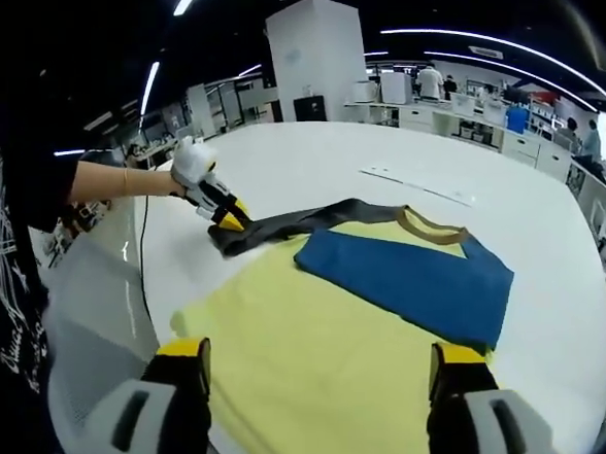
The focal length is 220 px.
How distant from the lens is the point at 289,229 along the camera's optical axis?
371 millimetres

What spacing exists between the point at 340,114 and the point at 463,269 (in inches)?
117.48

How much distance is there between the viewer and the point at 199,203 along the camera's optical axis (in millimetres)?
352

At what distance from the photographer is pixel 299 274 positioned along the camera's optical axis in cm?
30.1

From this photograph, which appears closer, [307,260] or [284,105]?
[307,260]

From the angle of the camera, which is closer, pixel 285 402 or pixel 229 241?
pixel 285 402

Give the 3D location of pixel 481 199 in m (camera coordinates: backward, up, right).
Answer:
(-0.359, 0.070, 0.394)

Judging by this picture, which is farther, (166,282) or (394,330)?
(166,282)

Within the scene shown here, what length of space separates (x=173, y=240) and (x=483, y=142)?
4.910m

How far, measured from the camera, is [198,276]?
33.7cm

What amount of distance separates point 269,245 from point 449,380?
13.12 inches

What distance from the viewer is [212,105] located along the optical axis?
4.813 metres

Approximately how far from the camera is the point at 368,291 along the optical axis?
0.827 feet

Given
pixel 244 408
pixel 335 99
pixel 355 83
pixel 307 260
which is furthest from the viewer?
pixel 335 99

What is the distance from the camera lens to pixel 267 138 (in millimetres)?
1082

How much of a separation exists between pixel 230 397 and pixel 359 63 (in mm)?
3830

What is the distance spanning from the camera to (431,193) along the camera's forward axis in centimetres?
40.8

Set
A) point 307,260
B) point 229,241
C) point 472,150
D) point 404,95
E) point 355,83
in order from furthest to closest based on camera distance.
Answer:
point 355,83
point 404,95
point 472,150
point 229,241
point 307,260

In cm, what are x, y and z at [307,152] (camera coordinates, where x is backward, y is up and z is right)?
(-73.9, 26.4, 1.4)

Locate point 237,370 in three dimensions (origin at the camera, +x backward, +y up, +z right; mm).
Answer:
(-196, -158, -76)

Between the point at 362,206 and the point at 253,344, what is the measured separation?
30.2cm

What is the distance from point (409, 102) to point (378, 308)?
104.68 inches

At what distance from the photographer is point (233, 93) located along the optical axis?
16.063 ft
